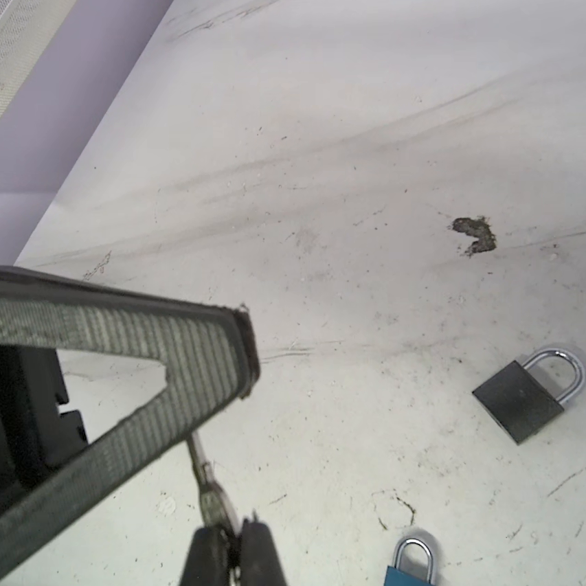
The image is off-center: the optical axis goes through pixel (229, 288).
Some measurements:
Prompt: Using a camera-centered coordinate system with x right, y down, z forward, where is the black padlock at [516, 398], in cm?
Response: [15.2, 5.6, 24.3]

